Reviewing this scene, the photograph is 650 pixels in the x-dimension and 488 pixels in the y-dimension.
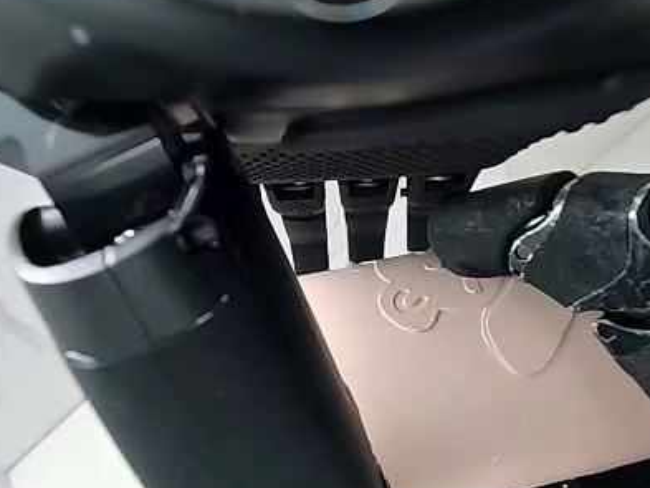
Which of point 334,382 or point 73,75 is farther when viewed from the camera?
point 334,382

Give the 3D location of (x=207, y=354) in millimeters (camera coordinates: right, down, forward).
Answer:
(-14, 14, 59)

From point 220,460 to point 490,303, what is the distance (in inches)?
2.88

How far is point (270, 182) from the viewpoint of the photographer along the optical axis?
0.103m

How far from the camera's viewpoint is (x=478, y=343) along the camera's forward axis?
11.1cm

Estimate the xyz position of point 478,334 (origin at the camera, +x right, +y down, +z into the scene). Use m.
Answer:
(0.034, 0.021, 0.111)

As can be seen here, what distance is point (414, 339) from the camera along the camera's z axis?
113 millimetres

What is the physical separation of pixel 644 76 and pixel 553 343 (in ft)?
0.221

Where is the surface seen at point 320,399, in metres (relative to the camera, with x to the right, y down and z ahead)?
(-0.001, 0.022, 0.068)

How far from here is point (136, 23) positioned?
0.152 feet

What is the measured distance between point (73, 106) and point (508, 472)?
11.1 centimetres

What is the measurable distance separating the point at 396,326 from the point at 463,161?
42 millimetres

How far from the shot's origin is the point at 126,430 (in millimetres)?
60

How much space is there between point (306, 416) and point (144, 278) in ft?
0.093

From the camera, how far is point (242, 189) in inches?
2.44

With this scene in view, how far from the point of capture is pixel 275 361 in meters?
0.063

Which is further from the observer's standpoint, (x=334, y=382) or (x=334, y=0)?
(x=334, y=382)

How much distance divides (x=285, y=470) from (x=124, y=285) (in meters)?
0.033

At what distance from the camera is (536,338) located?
11.0 cm

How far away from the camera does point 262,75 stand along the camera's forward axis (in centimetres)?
5.2
